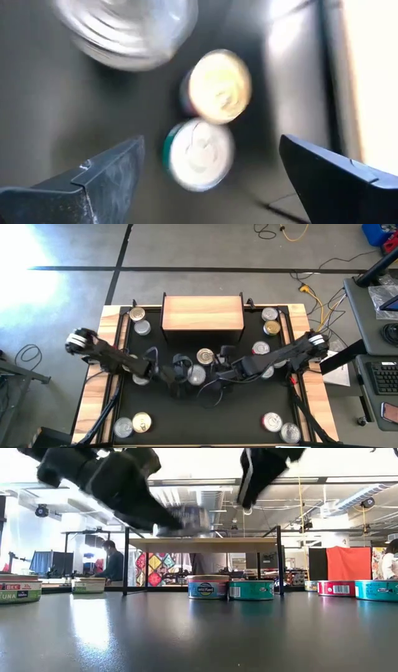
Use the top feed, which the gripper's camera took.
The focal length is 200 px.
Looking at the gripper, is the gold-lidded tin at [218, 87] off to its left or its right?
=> Right.
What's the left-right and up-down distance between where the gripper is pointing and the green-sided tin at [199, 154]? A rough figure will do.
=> 0.01 metres left; 0.08 metres down.
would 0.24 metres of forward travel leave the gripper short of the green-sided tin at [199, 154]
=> No.
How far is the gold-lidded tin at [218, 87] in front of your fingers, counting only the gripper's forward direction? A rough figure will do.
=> 0.16 metres.
